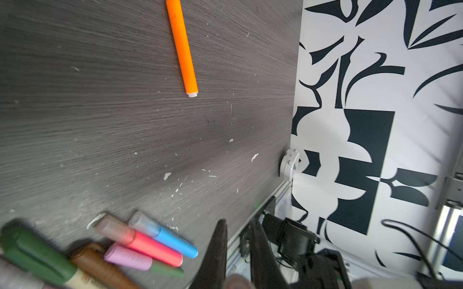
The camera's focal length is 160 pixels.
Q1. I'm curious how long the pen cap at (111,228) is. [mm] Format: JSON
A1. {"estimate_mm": 38}

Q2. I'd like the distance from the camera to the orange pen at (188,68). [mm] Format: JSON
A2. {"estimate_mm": 197}

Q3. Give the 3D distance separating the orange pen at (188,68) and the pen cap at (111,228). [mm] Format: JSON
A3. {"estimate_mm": 177}

